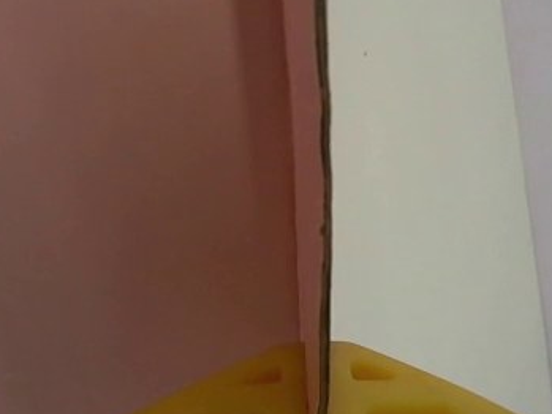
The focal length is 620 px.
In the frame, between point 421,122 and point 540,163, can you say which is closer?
point 421,122

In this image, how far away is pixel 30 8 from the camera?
10.9 cm

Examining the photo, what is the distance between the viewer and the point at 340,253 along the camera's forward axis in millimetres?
321

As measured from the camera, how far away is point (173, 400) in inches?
3.05

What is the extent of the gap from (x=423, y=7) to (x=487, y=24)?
0.349 ft

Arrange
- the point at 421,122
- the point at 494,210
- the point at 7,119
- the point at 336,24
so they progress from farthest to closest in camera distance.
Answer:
the point at 494,210 > the point at 421,122 > the point at 336,24 > the point at 7,119

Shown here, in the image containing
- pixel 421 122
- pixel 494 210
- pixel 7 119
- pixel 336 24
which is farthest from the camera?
pixel 494 210

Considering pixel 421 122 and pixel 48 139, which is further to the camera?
pixel 421 122

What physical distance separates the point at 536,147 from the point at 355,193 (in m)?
0.249

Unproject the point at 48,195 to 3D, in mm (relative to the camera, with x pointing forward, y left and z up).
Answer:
(116, 42, 2)

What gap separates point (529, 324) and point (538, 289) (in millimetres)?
36

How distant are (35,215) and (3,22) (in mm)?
35

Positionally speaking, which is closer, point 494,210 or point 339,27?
point 339,27

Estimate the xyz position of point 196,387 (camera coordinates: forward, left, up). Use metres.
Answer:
(0.080, 0.010, -0.022)

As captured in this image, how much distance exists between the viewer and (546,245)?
1.720ft

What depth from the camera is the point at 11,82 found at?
0.112m

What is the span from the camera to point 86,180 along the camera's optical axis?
0.380 ft

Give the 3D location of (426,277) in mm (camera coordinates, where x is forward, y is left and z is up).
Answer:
(390, -95, -44)

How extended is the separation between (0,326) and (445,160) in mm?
338

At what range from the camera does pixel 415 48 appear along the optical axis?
0.382m

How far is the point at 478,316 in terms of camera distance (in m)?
0.447

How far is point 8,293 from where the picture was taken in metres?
0.120
